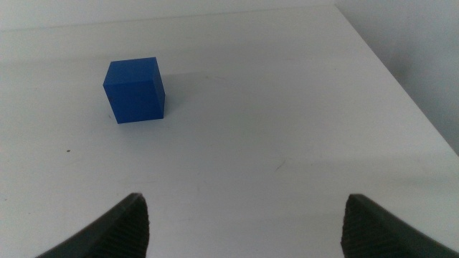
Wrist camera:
What is the forward (approach-axis) distance from the jaw tips to the blue cube seen at column 134, row 89?
=> 234 millimetres
Measure the sideways offset of the blue cube seen at column 134, row 89 from the jaws.
=> 108 millimetres to the left
